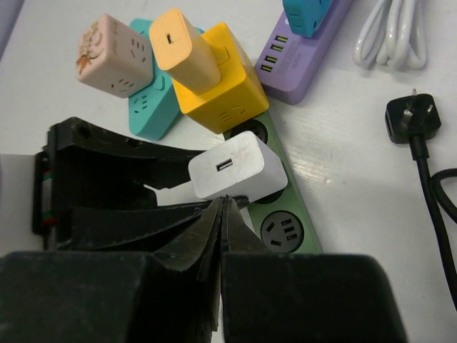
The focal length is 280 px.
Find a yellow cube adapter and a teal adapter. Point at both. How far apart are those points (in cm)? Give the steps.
Yellow cube adapter: at (183, 53), depth ≈ 17.5 cm
Teal adapter: at (154, 111), depth ≈ 30.0 cm
Offset in the image plane ≈ 5.4 cm
Depth offset = 30.0 - 17.5 = 12.5 cm
Distance = sqrt(offset in the image plane^2 + depth offset^2) = sqrt(5.4^2 + 12.5^2) = 13.6 cm
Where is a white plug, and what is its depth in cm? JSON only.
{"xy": [241, 167], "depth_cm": 18.3}
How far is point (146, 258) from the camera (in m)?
0.035
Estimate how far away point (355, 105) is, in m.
0.258
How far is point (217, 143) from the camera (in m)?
0.306
